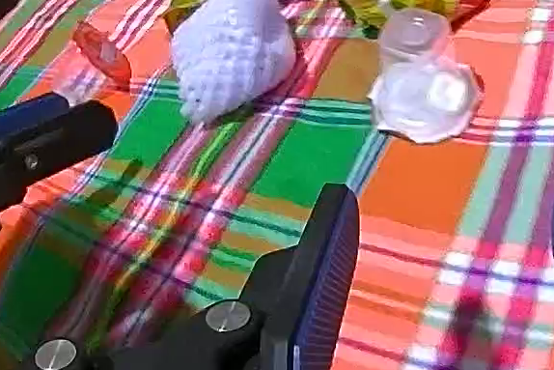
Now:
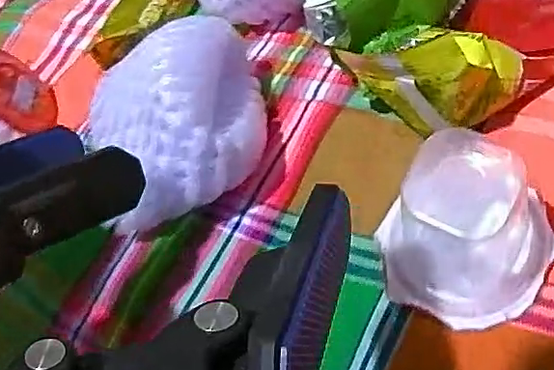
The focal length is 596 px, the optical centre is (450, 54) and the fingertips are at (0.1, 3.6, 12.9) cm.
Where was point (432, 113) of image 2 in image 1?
[400, 15]
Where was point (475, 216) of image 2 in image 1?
[429, 78]
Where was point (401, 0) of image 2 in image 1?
out of view
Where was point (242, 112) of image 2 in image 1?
[280, 36]
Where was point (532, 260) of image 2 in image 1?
[464, 101]
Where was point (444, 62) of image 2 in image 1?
out of view
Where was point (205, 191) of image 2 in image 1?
[257, 84]
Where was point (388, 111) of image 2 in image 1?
[374, 34]
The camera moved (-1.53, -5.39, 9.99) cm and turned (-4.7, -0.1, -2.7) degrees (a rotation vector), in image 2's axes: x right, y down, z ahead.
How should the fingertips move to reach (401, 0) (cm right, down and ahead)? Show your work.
Match in image 1: out of view, so can't triangulate
Depth ≈ 19.3 cm
Right of the camera = (x − centre x) × depth ÷ focal length = (401 − 450) × 19.3 ÷ 596 = -1.6 cm
Down from the camera = (y − centre y) × depth ÷ focal length = (0 − 54) × 19.3 ÷ 596 = -1.7 cm
Offset = (right, down, depth) − fingertips = (-1.6, -1.7, 19.3) − (0.1, 3.6, 12.9) = (-1.7, -5.3, 6.4) cm
Between the fingers? no
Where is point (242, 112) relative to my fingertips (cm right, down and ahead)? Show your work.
Match in image 1: (280, 36)
Lens distortion: small
With the camera's turn undone = (280, 36) rotated by (4.7, 0.1, 2.7) degrees = (282, -21)
Disparity in y = -21 − 112 = -133 px
Pixels from centre = -21 − 54 = -75 px
Depth = (focal length × move down − pixels from centre × move ahead) ÷ disparity = (596 × (-5.39) − (-75) × 9.99) ÷ (-133) = (-3212.44 − (-749.25)) ÷ (-133) = -2463.19 ÷ (-133) = 18.5 cm
Right of the camera ≈ -6.8 cm
Down from the camera ≈ 1.9 cm
Offset = (right, down, depth) − fingertips = (-6.8, 1.9, 18.5) − (0.1, 3.6, 12.9) = (-6.9, -1.7, 5.6) cm
Between the fingers? no
